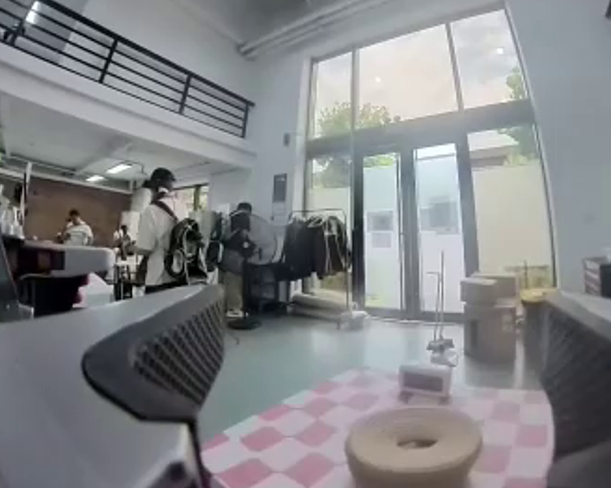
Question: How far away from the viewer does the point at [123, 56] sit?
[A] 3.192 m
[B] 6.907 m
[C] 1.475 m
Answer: A

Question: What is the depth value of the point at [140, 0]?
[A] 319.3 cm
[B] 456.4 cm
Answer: A

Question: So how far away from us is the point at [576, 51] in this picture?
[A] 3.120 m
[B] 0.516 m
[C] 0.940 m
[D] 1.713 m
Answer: D

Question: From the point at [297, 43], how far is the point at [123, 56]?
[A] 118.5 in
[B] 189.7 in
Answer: A

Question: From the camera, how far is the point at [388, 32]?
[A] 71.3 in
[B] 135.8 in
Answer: B

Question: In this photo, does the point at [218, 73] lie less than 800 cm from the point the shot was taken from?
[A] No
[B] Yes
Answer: B

